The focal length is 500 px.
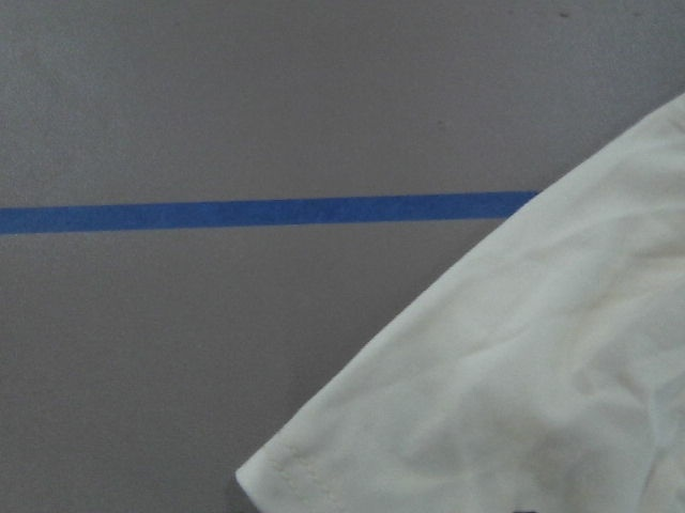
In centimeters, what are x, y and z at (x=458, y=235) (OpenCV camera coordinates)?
(4.0, -0.8, 17.2)

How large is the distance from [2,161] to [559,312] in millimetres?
204

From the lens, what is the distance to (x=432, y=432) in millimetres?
150

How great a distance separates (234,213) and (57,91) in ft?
0.29

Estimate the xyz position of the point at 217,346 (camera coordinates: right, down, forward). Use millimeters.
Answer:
(-41, 29, 164)

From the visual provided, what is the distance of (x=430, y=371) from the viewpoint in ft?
0.51

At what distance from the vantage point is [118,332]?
0.17 m

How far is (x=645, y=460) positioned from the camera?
14.5cm

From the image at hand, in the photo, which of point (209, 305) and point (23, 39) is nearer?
point (209, 305)

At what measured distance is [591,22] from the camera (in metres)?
0.19

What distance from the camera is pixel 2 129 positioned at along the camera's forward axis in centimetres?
18.7

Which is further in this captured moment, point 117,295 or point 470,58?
point 470,58

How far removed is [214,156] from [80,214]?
52 mm

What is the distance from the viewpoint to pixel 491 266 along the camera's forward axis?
16.5cm

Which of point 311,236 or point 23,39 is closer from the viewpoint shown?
point 311,236

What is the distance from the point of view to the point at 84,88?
19.1 cm

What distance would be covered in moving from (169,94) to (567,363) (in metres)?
0.17

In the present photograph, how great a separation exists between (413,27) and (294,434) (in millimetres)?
157

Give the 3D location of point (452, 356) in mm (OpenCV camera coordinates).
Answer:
(34, 30, 156)

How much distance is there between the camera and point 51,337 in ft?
0.55

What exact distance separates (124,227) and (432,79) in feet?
0.41
